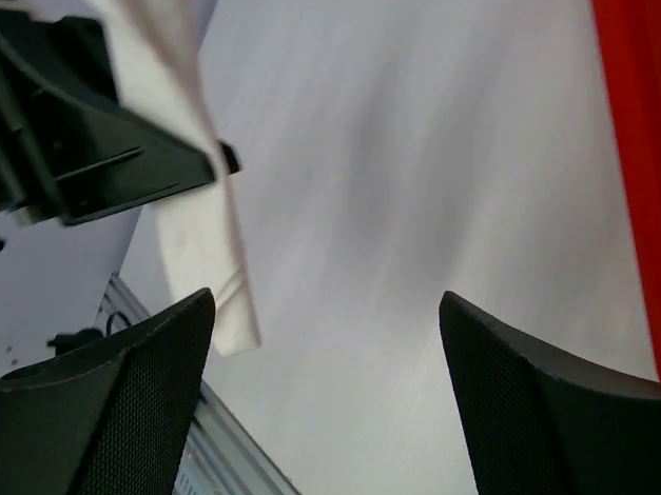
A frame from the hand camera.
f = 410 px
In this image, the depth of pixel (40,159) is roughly 190 mm.
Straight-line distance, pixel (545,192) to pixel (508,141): 54 mm.
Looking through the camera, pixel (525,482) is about 84 mm away.
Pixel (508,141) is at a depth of 321 mm.
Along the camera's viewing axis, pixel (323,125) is 484 mm out.
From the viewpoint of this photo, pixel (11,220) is 683 mm away.
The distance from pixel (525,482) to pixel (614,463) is 28 mm.
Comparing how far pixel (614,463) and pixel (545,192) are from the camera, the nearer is pixel (614,463).
